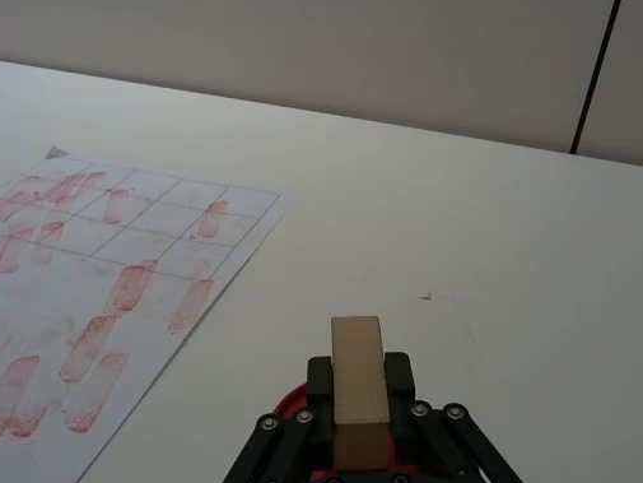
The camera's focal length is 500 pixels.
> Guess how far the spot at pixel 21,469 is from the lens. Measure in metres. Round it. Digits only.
0.20
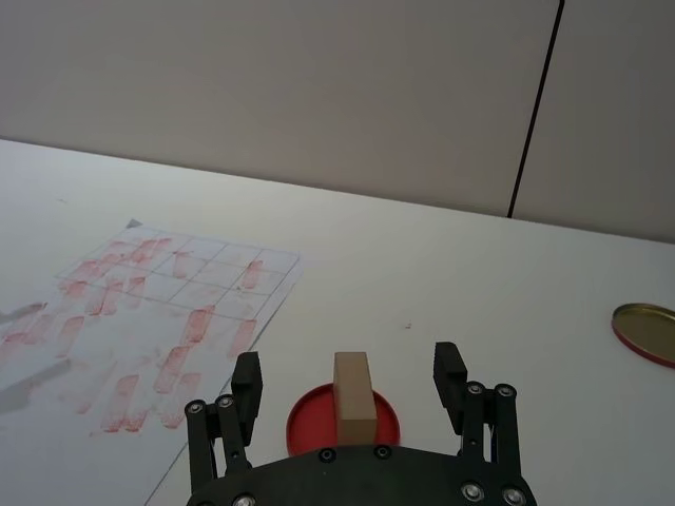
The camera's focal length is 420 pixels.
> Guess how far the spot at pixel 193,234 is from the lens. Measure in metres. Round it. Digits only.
0.42
